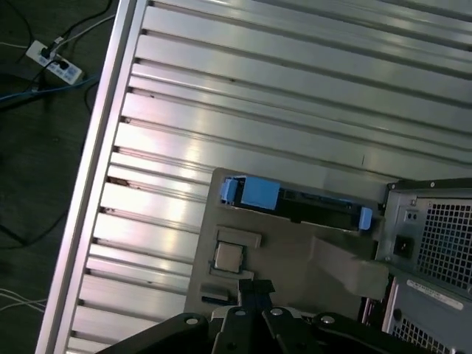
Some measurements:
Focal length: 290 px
- the chip at (227,257) measured width: 3.3 cm
- camera depth of the stand at (295,251): 37.0 cm
- the disk at (258,193) distance from viewpoint: 21.9 cm
- nearer the camera, the case at (435,236) or the chip at (227,257): the case
- the power strip at (51,60) distance from viewpoint: 117.6 cm
